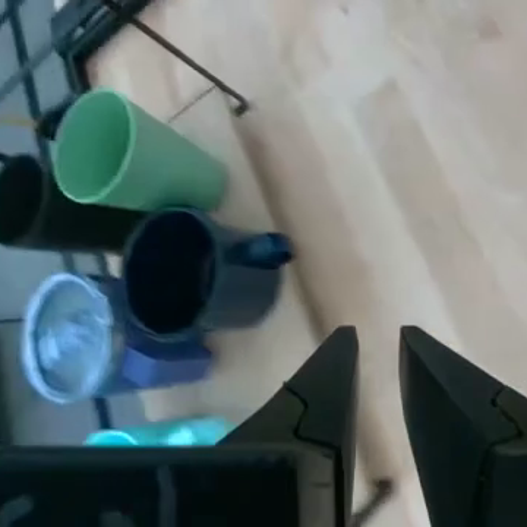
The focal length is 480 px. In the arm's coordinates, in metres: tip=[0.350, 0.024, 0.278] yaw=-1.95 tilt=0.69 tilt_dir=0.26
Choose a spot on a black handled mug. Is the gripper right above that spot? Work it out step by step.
Black handled mug: at (204, 265)
Where the gripper would land: (514, 355)
Gap right in the picture ~ -0.221 m
Gap up in the picture ~ 0.072 m
Picture right, in the arm's axes = (cos(yaw), sin(yaw)) = (cos(-1.95), sin(-1.95)) = (-0.370, -0.929)
Picture up, in the arm's axes = (-sin(yaw), cos(yaw)) = (0.929, -0.370)
Move = gap right * picture right + gap up * picture up = -0.221 * (-0.370, -0.929) + 0.072 * (0.929, -0.370) = (0.149, 0.179) m
Goal = tip + move = (0.350, 0.024) + (0.149, 0.179) = (0.499, 0.203) m
Length of the move = sqrt(0.149**2 + 0.179**2) = 0.233 m
Lined up (within 0.02 m)? 0.233 >= 0.02, so no
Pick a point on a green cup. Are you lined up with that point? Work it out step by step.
Green cup: at (132, 167)
Where the gripper would land: (514, 355)
Gap right in the picture ~ -0.225 m
Gap up in the picture ~ 0.130 m
Picture right, in the arm's axes = (cos(yaw), sin(yaw)) = (cos(-1.95), sin(-1.95)) = (-0.370, -0.929)
Picture up, in the arm's axes = (-sin(yaw), cos(yaw)) = (0.929, -0.370)
Move = gap right * picture right + gap up * picture up = -0.225 * (-0.370, -0.929) + 0.130 * (0.929, -0.370) = (0.204, 0.161) m
Goal = tip + move = (0.350, 0.024) + (0.204, 0.161) = (0.554, 0.185) m
Length of the move = sqrt(0.204**2 + 0.161**2) = 0.260 m
Lined up (within 0.02 m)? 0.260 >= 0.02, so no
